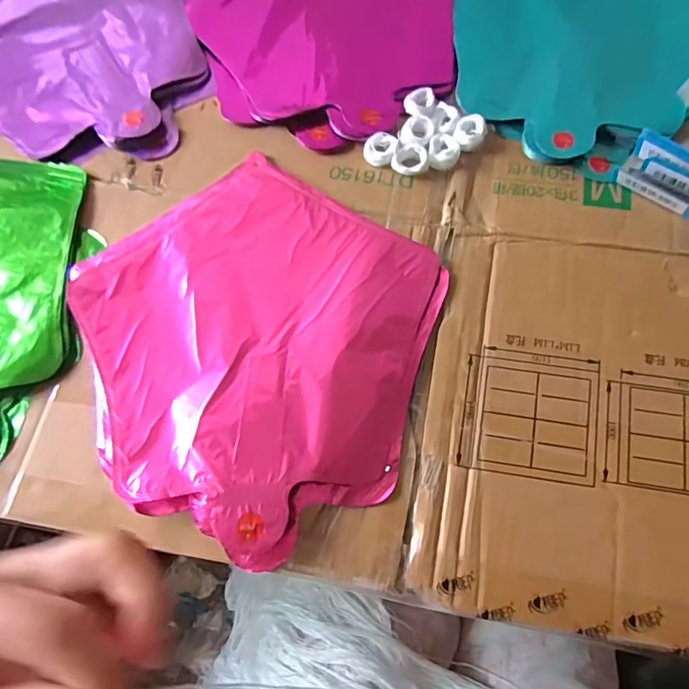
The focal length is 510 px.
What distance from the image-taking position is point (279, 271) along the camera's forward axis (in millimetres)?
360

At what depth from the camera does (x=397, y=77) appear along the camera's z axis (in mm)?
426

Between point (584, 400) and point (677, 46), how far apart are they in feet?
0.998

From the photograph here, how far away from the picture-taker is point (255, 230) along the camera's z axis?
37.6cm

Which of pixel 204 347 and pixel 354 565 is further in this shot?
pixel 204 347

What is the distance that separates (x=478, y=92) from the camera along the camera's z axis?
412mm

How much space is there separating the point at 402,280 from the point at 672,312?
0.178 metres

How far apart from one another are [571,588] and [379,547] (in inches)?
4.35

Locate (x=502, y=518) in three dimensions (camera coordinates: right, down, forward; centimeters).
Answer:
(9.3, 10.3, 28.3)

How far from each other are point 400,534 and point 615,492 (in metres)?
0.129

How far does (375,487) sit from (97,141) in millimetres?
354

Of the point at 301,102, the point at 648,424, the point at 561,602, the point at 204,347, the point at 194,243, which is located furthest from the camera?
the point at 301,102

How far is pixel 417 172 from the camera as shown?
385 mm

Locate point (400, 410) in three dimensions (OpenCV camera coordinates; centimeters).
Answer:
(3.6, 4.2, 31.3)

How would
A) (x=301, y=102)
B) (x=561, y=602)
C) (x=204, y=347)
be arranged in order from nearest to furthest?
(x=561, y=602)
(x=204, y=347)
(x=301, y=102)

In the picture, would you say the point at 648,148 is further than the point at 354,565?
Yes

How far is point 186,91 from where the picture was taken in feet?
1.484

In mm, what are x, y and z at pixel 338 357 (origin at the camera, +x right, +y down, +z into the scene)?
(-3, 10, 323)

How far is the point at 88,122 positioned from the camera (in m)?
0.441

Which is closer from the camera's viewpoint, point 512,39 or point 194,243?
point 194,243

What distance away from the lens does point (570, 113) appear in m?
0.385

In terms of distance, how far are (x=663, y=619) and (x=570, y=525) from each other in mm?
67

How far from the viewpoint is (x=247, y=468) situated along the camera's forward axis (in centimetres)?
29.9
